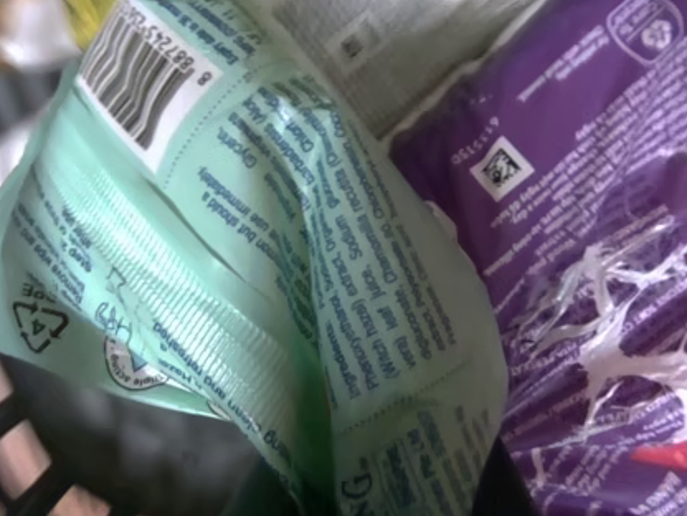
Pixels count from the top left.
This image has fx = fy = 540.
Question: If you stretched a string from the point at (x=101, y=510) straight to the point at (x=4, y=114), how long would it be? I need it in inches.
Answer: 5.5

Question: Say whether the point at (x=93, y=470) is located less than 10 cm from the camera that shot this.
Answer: No

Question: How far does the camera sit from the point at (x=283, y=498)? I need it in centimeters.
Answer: 6.2

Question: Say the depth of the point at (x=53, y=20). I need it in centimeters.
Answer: 12.5

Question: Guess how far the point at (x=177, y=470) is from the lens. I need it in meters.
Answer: 0.211

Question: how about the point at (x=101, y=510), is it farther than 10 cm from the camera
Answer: Yes

